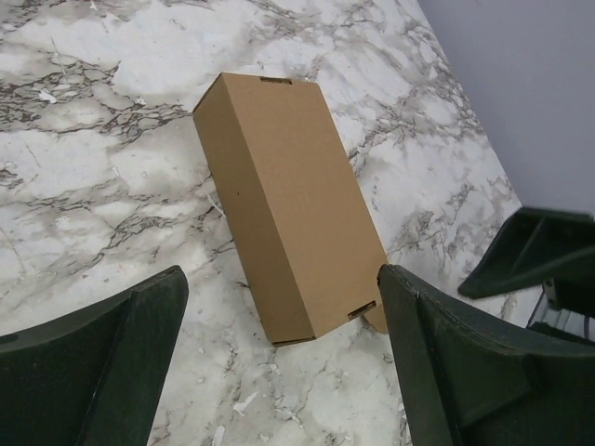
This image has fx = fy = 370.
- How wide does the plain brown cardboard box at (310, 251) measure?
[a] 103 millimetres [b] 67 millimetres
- a
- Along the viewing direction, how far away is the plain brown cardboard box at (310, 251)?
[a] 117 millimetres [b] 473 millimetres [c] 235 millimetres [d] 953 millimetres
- c
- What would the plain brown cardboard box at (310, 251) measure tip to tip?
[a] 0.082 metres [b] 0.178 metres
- b
